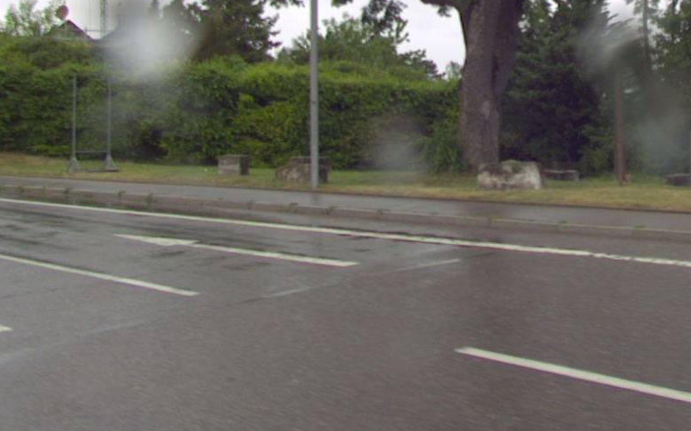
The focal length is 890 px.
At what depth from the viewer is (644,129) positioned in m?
37.2

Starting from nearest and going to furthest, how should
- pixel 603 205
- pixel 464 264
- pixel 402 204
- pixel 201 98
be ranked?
pixel 603 205, pixel 402 204, pixel 464 264, pixel 201 98

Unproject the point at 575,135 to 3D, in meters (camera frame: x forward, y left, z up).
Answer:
(40.63, -10.80, 3.56)

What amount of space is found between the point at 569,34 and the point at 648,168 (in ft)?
25.8

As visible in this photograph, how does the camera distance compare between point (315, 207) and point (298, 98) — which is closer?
point (315, 207)

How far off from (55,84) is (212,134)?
17.1 feet

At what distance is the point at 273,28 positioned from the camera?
53.3m

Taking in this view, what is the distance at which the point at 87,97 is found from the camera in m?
30.6

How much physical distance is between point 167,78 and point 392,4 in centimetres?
1274

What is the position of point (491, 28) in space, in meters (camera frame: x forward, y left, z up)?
(17.66, -2.97, 3.67)

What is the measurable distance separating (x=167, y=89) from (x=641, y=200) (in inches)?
873

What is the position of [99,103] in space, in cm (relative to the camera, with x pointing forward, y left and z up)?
(3077, 798, 367)

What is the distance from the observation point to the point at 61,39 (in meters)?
35.9

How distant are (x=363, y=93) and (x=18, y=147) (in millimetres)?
11734

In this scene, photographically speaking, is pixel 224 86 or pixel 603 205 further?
pixel 224 86

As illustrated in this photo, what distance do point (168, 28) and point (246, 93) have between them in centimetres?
419

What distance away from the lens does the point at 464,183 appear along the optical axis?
1769 cm

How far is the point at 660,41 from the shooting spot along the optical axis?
41.5m

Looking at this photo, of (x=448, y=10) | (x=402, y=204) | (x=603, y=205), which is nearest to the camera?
(x=603, y=205)

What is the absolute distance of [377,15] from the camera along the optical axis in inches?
835

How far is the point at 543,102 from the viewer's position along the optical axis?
4048cm

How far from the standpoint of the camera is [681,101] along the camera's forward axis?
33875 mm

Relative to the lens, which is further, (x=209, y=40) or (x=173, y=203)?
(x=209, y=40)
